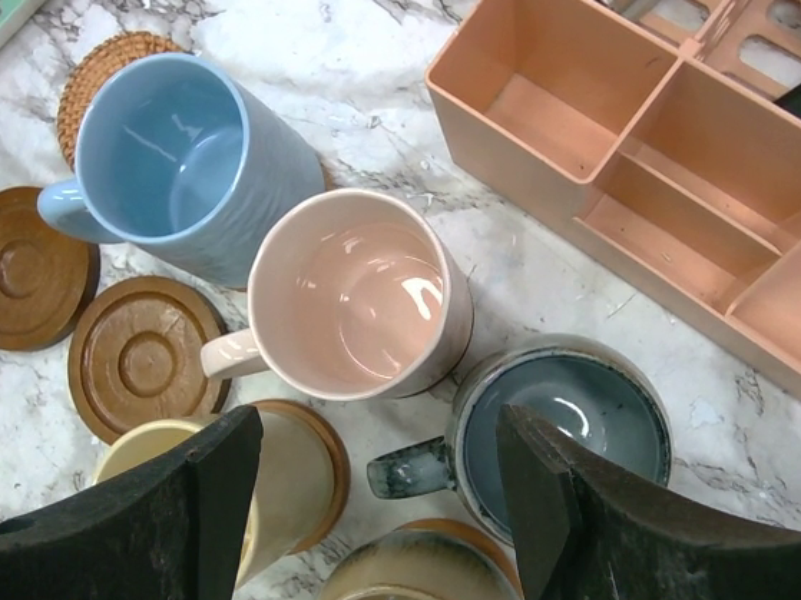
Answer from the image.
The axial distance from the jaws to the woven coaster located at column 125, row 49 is 30.4cm.
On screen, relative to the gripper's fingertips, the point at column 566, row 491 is lower.
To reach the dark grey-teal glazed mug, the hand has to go right.
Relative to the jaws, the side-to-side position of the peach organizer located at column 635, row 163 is 10.9cm to the right.
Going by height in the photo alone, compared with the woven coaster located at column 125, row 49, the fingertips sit lower.
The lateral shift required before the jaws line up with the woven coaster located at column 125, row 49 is 17.1cm to the left.
